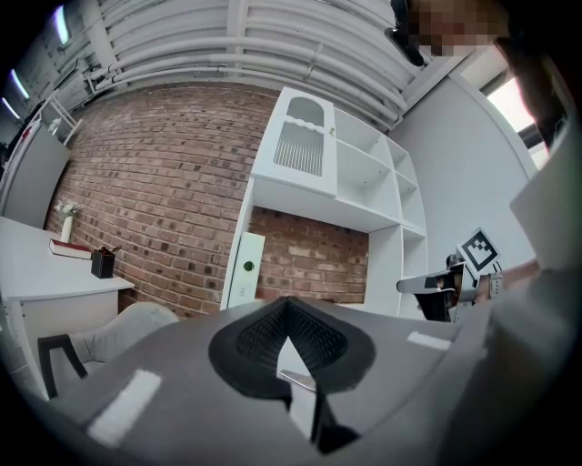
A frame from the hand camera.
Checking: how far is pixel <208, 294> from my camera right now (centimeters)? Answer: ~57.5 centimeters
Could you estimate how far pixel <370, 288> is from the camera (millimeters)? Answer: ~665 millimeters
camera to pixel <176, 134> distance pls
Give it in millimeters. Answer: ~675 millimeters
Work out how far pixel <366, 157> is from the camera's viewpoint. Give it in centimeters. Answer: ~61.4 centimeters
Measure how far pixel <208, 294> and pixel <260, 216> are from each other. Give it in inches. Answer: ~18.7 inches
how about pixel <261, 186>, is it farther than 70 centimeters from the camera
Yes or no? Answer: No
